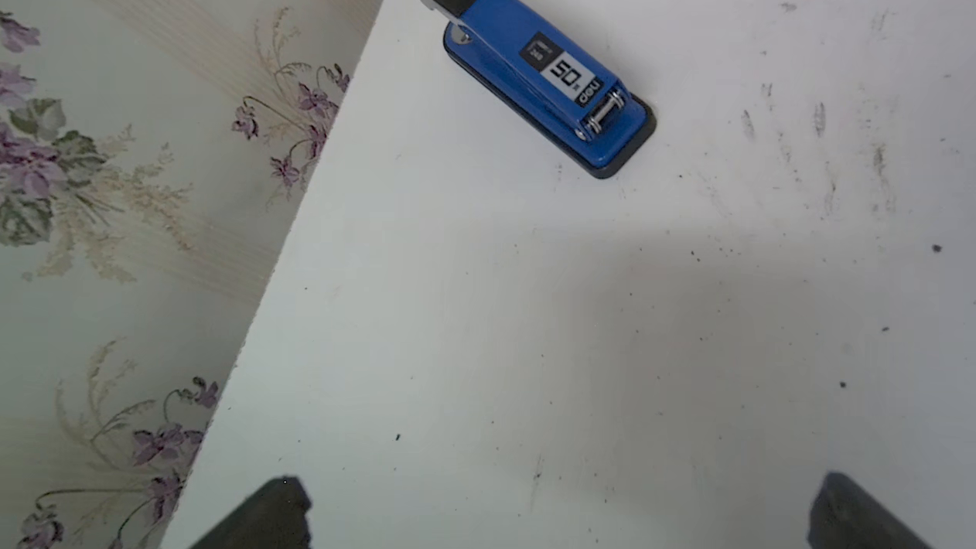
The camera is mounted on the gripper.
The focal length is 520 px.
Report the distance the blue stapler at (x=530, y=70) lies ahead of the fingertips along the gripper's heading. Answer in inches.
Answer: 5.8
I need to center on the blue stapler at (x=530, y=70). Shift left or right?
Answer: left
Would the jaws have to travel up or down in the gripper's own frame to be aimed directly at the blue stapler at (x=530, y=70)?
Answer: up
